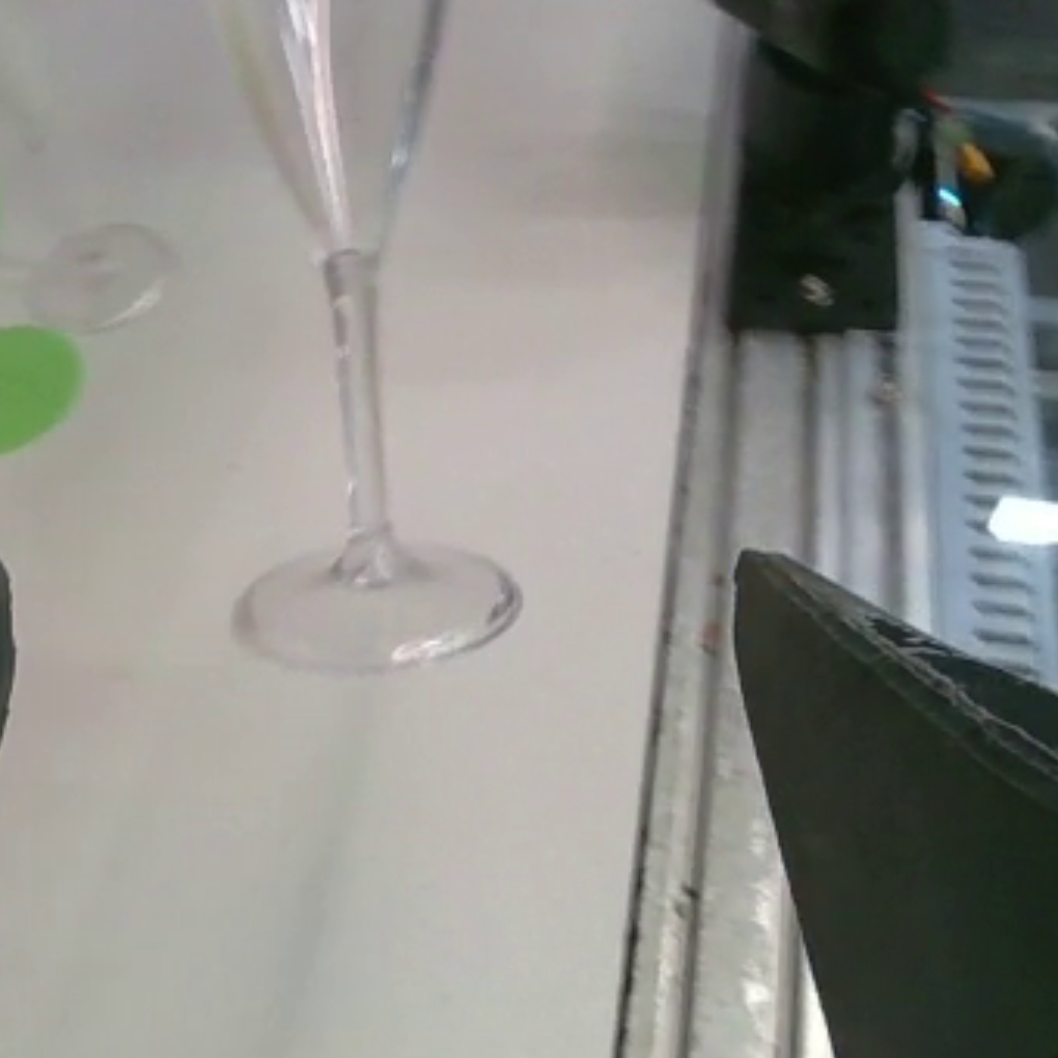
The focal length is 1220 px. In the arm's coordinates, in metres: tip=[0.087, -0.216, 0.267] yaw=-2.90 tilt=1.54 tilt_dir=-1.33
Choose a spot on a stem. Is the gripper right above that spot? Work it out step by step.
Stem: at (350, 269)
Where the gripper would land: (489, 1046)
Gap right in the picture ≈ -0.010 m
Gap up in the picture ≈ 0.109 m
Picture right, in the arm's axes = (cos(yaw), sin(yaw)) = (cos(-2.90), sin(-2.90)) = (-0.971, -0.239)
Picture up, in the arm's axes = (-sin(yaw), cos(yaw)) = (0.239, -0.971)
Move = gap right × picture right + gap up × picture up = -0.010 × (-0.971, -0.239) + 0.109 × (0.239, -0.971) = (0.036, -0.103) m
New position = tip + move = (0.087, -0.216) + (0.036, -0.103) = (0.123, -0.319) m
Distance to move = √(0.036² + (-0.103)²) = 0.109 m
Lined up (within 0.02 m)? 0.109 ≥ 0.02, so no
